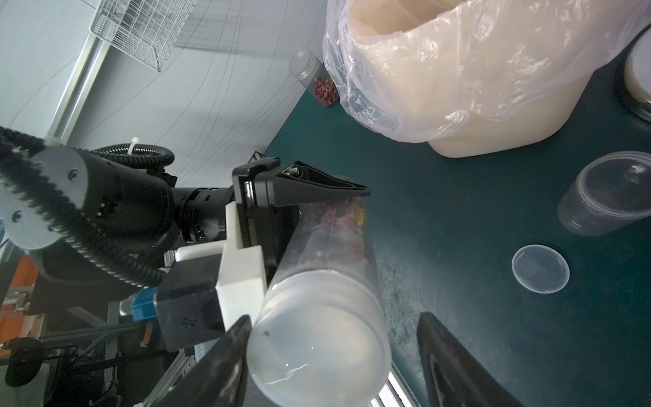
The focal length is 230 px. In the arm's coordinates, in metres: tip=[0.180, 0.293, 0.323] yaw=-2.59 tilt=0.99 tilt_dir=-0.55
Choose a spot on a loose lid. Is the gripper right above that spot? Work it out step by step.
Loose lid: pixel (541, 268)
Spot straight below the gripper: (335, 328)
Offset right in the image ≈ 0.106 m
Offset up in the image ≈ 0.043 m
Image right, in the arm's axes = (cos(yaw), sin(yaw)) = (cos(-2.59), sin(-2.59)) = (-0.852, -0.524)
Image up, in the arm's axes = (-sin(yaw), cos(yaw)) = (0.524, -0.852)
Move = offset right × image right + offset up × image up = 0.106 × (-0.852, -0.524) + 0.043 × (0.524, -0.852) = (-0.068, -0.092) m
Target = tip + move = (0.180, 0.293) + (-0.068, -0.092) = (0.112, 0.201) m
Length of the move = √((-0.068)² + (-0.092)²) = 0.114 m
Lined up (within 0.02 m)? 0.114 ≥ 0.02, so no
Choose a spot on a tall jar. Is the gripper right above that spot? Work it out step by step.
Tall jar: pixel (327, 253)
Spot straight below the gripper: (335, 328)
Offset right in the image ≈ -0.002 m
Offset up in the image ≈ 0.028 m
Image right, in the arm's axes = (cos(yaw), sin(yaw)) = (cos(-2.59), sin(-2.59)) = (-0.852, -0.524)
Image up, in the arm's axes = (-sin(yaw), cos(yaw)) = (0.524, -0.852)
Move = offset right × image right + offset up × image up = -0.002 × (-0.852, -0.524) + 0.028 × (0.524, -0.852) = (0.016, -0.023) m
Target = tip + move = (0.180, 0.293) + (0.016, -0.023) = (0.196, 0.270) m
Length of the move = √(0.016² + (-0.023)²) = 0.028 m
Lined up (within 0.02 m)? 0.028 ≥ 0.02, so no
